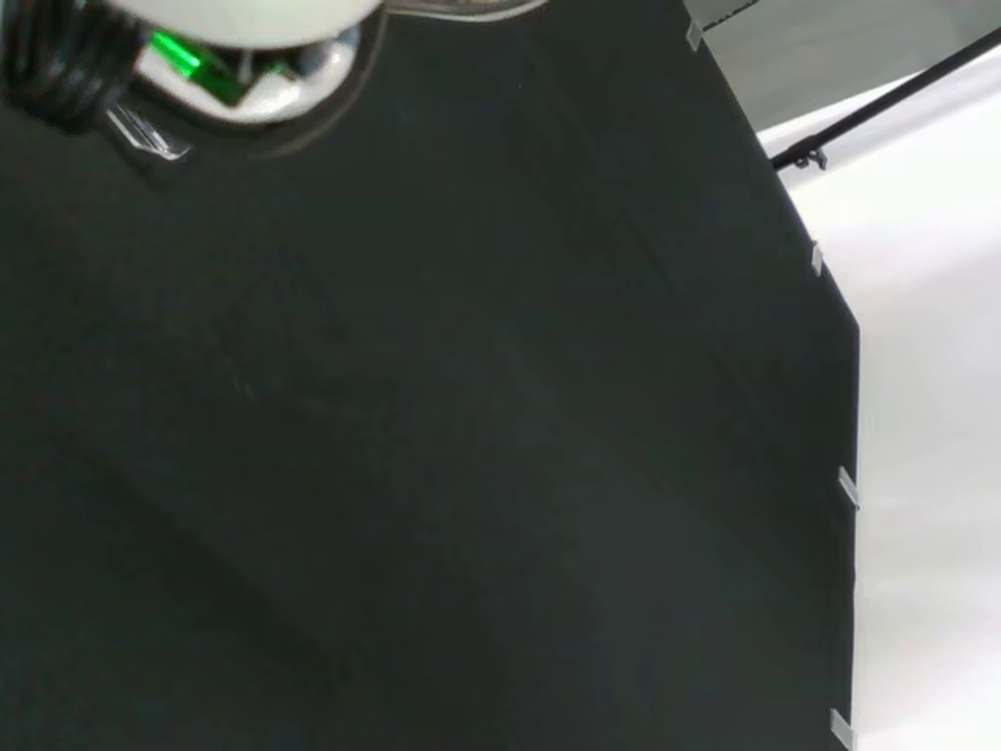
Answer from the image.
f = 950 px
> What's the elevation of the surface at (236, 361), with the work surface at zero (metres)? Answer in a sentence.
Measured up from the work surface, the surface at (236, 361) is at 0.000 m.
